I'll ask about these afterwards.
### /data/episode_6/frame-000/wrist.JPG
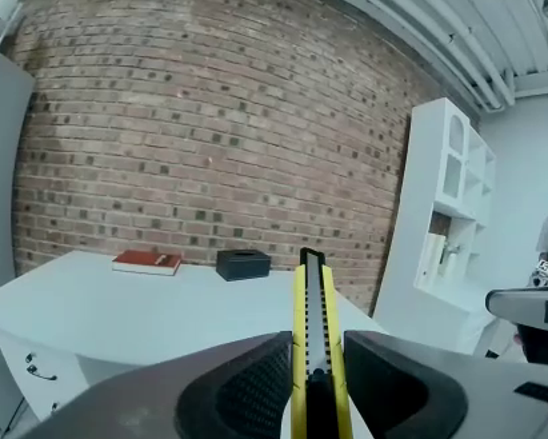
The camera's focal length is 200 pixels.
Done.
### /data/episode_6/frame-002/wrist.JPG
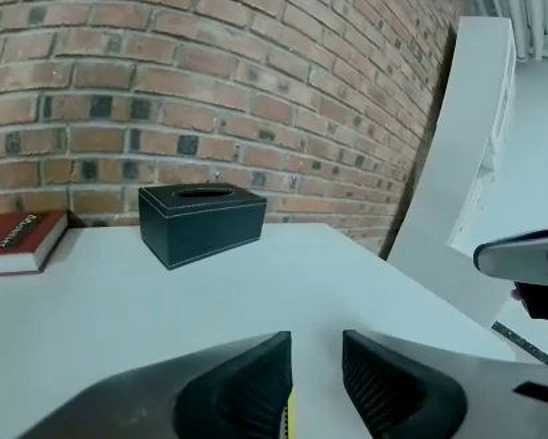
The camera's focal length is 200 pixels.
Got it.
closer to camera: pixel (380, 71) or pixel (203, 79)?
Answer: pixel (203, 79)
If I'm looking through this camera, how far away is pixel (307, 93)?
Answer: approximately 475 millimetres
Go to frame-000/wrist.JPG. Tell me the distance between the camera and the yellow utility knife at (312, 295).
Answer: approximately 118 millimetres
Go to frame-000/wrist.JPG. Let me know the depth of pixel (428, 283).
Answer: approximately 931 millimetres
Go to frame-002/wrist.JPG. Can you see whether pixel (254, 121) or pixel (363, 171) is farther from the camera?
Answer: pixel (363, 171)
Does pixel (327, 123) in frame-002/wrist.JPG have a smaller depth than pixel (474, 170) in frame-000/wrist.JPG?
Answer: yes
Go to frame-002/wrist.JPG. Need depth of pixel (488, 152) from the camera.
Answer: approximately 658 millimetres
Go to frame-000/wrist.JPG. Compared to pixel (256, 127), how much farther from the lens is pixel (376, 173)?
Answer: approximately 219 millimetres
